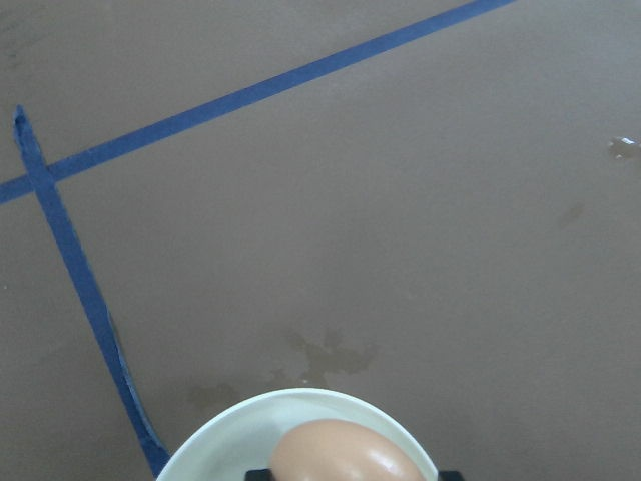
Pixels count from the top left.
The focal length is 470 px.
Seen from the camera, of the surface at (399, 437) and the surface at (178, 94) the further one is the surface at (178, 94).
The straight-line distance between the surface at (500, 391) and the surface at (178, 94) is 0.230 m.
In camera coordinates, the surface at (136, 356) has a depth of 0.219 m.
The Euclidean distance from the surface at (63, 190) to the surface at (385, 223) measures 0.165 m.
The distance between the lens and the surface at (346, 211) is 0.250 m.
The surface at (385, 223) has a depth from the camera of 0.251 m.
